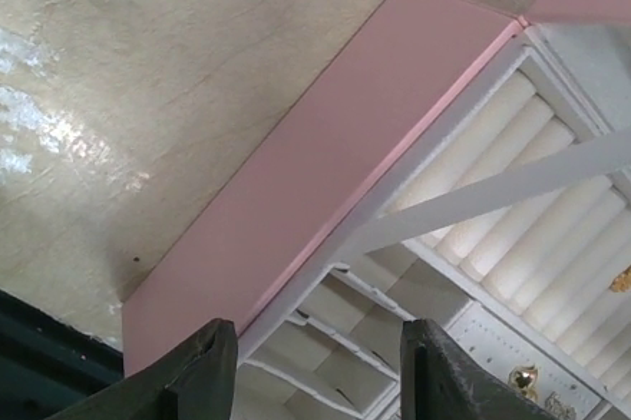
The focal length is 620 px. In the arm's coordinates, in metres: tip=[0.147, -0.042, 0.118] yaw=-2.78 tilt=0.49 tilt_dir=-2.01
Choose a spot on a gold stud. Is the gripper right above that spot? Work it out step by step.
Gold stud: pixel (621, 284)
Going straight down, the gripper lands at: (281, 248)
Gap right in the image ≈ 0.139 m
Gap up in the image ≈ -0.046 m
Image right, in the arm's axes = (cos(yaw), sin(yaw)) = (cos(-2.78), sin(-2.78)) = (-0.935, -0.354)
Image up, in the arm's axes = (-sin(yaw), cos(yaw)) = (0.354, -0.935)
Move = gap right * image right + gap up * image up = 0.139 * (-0.935, -0.354) + (-0.046) * (0.354, -0.935) = (-0.146, -0.006) m
New position = tip + move = (0.147, -0.042) + (-0.146, -0.006) = (0.001, -0.048) m
Distance to move = sqrt((-0.146)^2 + (-0.006)^2) = 0.146 m
Lined up (within 0.02 m)? 0.146 >= 0.02, so no
